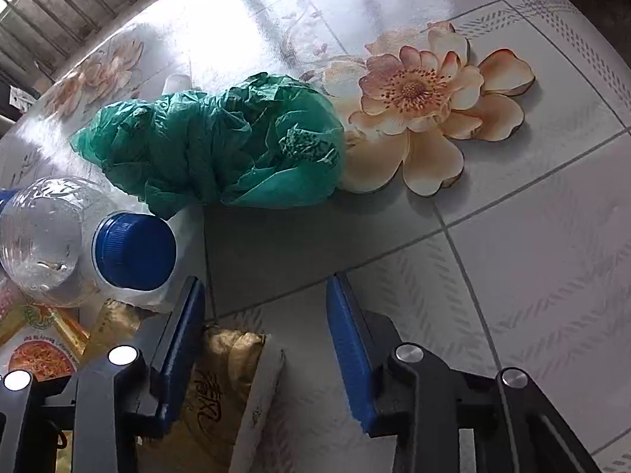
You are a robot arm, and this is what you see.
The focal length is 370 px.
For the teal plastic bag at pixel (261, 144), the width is 4.4 centimetres.
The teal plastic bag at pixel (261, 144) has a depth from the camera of 13.2 centimetres.
